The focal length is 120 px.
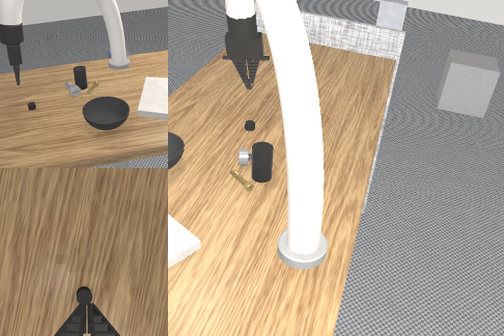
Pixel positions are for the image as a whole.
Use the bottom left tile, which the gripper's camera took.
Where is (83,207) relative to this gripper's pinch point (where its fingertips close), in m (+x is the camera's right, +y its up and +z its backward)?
(-0.003, 0.120, -0.096)

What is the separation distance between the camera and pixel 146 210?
8.37 inches

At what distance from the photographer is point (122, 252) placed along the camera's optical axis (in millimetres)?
211

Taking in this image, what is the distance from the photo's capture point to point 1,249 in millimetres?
195

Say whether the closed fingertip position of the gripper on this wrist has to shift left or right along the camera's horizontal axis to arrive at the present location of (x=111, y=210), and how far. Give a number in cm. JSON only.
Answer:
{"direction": "right", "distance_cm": 4.3}

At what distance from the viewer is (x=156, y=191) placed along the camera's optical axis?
0.700 ft

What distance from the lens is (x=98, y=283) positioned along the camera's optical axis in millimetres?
208

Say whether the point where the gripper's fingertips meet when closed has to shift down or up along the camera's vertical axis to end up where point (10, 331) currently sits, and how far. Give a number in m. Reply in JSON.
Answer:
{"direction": "down", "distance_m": 0.079}

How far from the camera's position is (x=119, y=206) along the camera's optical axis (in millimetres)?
209

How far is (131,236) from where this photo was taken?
21.1 centimetres

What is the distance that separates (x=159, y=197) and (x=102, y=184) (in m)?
0.103

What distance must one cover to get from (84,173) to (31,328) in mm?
264

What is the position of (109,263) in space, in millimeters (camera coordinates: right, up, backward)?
(42, -19, -209)

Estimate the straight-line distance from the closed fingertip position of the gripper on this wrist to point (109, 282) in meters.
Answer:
0.110

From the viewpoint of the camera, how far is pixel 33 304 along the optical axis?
0.200 m

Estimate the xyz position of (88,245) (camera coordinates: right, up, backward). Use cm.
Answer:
(0.7, 1.0, -20.6)

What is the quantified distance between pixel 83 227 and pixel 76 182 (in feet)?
0.242

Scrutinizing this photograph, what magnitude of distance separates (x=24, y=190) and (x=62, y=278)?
150mm

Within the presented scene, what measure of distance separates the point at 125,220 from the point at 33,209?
15.2 cm

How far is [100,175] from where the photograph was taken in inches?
8.07

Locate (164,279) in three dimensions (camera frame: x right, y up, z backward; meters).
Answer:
(0.141, -0.048, -0.218)
